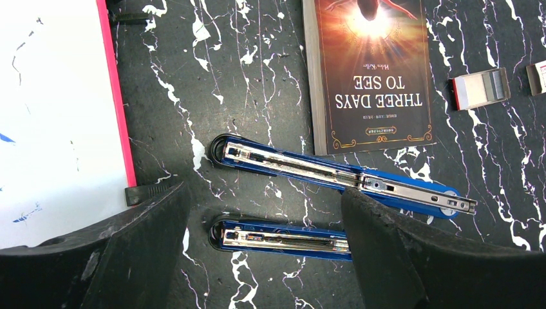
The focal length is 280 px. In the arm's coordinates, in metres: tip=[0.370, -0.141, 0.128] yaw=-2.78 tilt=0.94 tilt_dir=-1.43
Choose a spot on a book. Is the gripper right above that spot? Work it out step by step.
Book: at (366, 38)
Spot straight below the gripper: (231, 180)
Error right in the image ≈ 0.133 m
Error up in the image ≈ 0.141 m
Image right, in the arm's axes = (cos(yaw), sin(yaw)) = (cos(-2.78), sin(-2.78)) = (-0.935, -0.354)
Image up, in the arm's axes = (-sin(yaw), cos(yaw)) = (0.354, -0.935)
Move = error right * image right + error up * image up = 0.133 * (-0.935, -0.354) + 0.141 * (0.354, -0.935) = (-0.074, -0.179) m
New position = tip + move = (0.370, -0.141) + (-0.074, -0.179) = (0.296, -0.320) m
Distance to move = sqrt((-0.074)^2 + (-0.179)^2) = 0.194 m
Lined up (within 0.02 m)? 0.194 >= 0.02, so no
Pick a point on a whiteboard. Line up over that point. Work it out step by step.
Whiteboard: at (63, 175)
Spot straight below the gripper: (231, 180)
Error right in the image ≈ -0.112 m
Error up in the image ≈ 0.007 m
Image right, in the arm's axes = (cos(yaw), sin(yaw)) = (cos(-2.78), sin(-2.78)) = (-0.935, -0.354)
Image up, in the arm's axes = (-sin(yaw), cos(yaw)) = (0.354, -0.935)
Move = error right * image right + error up * image up = -0.112 * (-0.935, -0.354) + 0.007 * (0.354, -0.935) = (0.107, 0.033) m
New position = tip + move = (0.370, -0.141) + (0.107, 0.033) = (0.477, -0.108) m
Distance to move = sqrt(0.107^2 + 0.033^2) = 0.112 m
Lined up before the move (within 0.02 m)? 0.112 >= 0.02, so no
